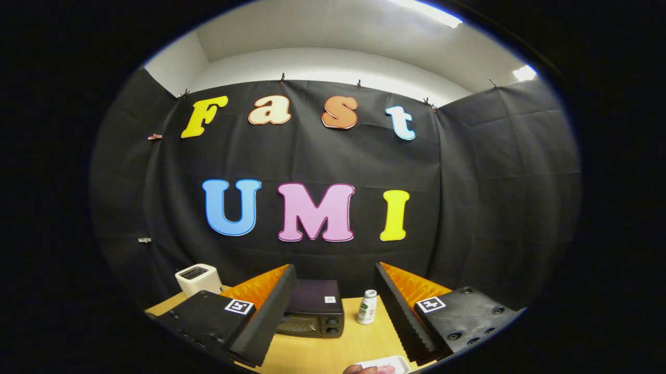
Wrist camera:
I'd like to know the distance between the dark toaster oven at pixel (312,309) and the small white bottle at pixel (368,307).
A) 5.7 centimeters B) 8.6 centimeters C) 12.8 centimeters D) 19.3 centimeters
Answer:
D) 19.3 centimeters
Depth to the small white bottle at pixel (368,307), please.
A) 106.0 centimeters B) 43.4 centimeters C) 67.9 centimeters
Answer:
B) 43.4 centimeters
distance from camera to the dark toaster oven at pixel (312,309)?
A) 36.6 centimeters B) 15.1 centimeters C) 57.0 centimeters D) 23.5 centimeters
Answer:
A) 36.6 centimeters
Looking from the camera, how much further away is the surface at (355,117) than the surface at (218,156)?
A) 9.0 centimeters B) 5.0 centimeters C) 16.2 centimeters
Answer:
C) 16.2 centimeters
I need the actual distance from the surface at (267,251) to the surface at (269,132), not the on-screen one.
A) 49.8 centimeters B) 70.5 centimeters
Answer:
B) 70.5 centimeters
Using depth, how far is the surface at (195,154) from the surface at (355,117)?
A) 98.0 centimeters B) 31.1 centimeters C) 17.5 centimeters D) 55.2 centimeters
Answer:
A) 98.0 centimeters
